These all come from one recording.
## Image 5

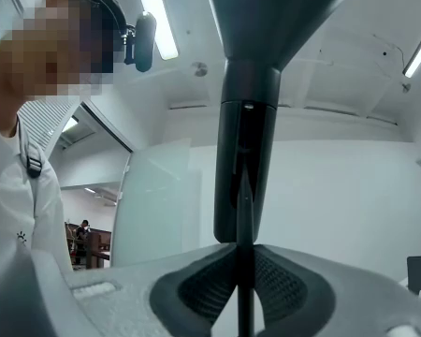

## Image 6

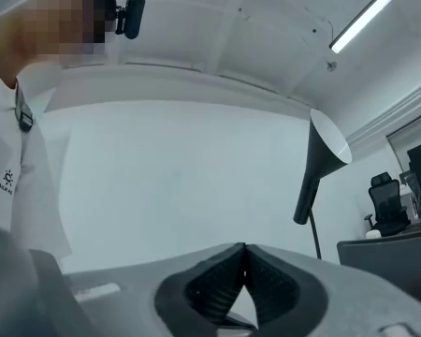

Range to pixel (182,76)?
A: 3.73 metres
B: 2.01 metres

B

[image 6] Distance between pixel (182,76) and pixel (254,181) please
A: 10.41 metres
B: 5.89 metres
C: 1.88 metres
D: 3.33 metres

C

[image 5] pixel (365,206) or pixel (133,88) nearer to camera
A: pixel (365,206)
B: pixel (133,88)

A

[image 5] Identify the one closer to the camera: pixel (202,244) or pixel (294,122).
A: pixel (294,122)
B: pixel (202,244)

B

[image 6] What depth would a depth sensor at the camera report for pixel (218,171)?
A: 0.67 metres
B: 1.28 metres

B

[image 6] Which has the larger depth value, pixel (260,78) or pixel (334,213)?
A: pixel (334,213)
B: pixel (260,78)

B

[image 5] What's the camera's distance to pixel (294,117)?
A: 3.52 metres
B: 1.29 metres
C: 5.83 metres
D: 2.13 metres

D

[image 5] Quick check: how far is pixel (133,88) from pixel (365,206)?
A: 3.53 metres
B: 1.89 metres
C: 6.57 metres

A

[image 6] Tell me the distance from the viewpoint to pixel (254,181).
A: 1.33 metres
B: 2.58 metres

A

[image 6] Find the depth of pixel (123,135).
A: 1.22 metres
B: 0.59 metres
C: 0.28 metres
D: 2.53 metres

A

